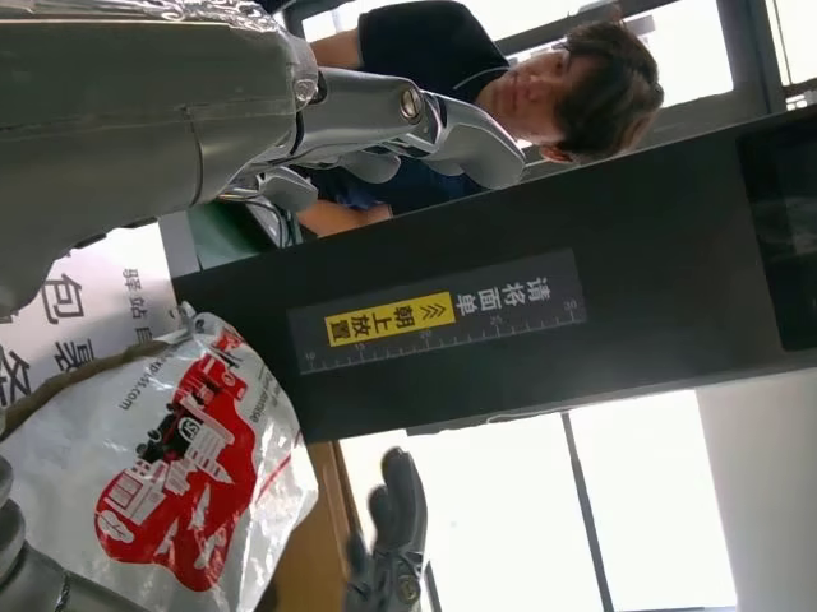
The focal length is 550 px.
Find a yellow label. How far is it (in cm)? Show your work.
Pixel: (410, 315)
Edges: (327, 333), (452, 307)
Size in pixels = √((452 − 327)² + (333 − 307)²) = 128 px
Real size ≈ 9.0 cm
Depth = focal length × real size / size in pixels = 550 × 9.0 / 128 = 38.7 cm
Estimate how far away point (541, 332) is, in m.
0.354
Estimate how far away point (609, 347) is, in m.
0.344
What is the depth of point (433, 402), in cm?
37.6
